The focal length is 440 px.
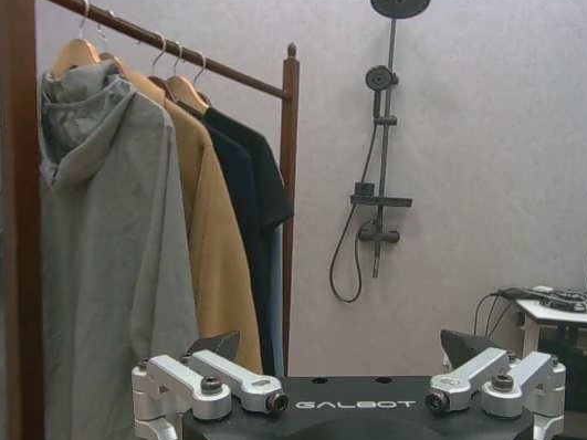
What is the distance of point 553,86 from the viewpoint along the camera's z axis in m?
1.87

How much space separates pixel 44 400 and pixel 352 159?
5.355 ft

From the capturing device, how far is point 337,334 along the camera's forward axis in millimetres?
2113

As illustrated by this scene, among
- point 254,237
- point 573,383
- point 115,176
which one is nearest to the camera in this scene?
point 115,176

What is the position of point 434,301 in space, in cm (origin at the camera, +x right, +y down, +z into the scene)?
(67.2, 38.6, 201.2)

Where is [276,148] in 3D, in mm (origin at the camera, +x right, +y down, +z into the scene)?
(-76, -341, 2120)

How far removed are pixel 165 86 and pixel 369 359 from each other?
1.66m

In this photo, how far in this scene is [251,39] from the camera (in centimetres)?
214.2

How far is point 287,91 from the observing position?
128.7 cm

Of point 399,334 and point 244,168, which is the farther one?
point 399,334

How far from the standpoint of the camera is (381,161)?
6.523ft

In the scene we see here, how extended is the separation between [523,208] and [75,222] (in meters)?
1.84

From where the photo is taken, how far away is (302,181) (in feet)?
6.95

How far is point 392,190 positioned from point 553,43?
941 mm

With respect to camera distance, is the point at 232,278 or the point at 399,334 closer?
the point at 232,278

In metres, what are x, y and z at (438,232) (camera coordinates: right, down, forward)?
(0.678, 0.060, 1.997)

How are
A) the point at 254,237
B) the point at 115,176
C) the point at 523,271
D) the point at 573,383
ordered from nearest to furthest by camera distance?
the point at 115,176 → the point at 254,237 → the point at 573,383 → the point at 523,271

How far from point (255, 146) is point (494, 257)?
1535 mm

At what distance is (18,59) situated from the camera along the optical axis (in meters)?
0.65

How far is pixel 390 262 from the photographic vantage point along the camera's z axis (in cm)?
204.7

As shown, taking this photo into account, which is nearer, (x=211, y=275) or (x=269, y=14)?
(x=211, y=275)

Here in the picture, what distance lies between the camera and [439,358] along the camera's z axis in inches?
79.14

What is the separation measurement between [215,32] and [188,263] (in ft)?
6.05
